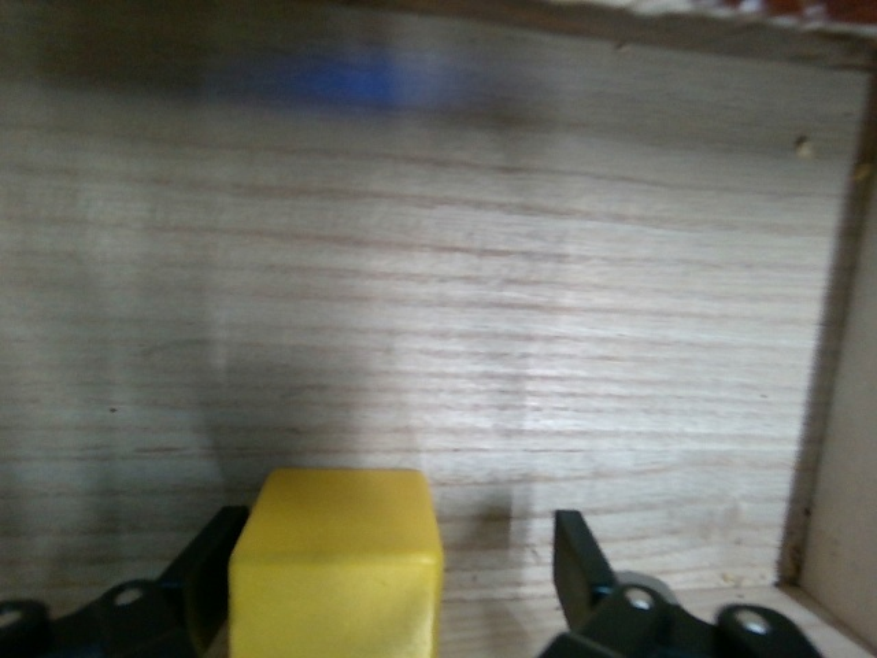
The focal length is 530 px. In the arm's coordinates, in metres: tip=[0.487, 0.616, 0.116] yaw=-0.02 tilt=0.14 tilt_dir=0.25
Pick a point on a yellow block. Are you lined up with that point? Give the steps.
Yellow block: at (336, 569)
Spot straight below the gripper: (407, 524)
Offset right in the image ≈ -0.019 m
Offset up in the image ≈ 0.010 m (measured parallel to the ground, though from here the point appears below the landing spot)
Image right, in the arm's axes = (cos(yaw), sin(yaw)) = (cos(-0.02), sin(-0.02)) = (1.000, -0.020)
Image up, in the arm's axes = (-sin(yaw), cos(yaw)) = (0.020, 1.000)
Move = offset right · image right + offset up · image up = -0.019 · (1.000, -0.020) + 0.010 · (0.020, 1.000) = (-0.019, 0.010) m
New position = tip + move = (0.487, 0.616) + (-0.019, 0.010) = (0.468, 0.626) m
Distance to move = √((-0.019)² + 0.010²) = 0.021 m
Lined up (within 0.02 m)? 0.021 ≥ 0.02, so no
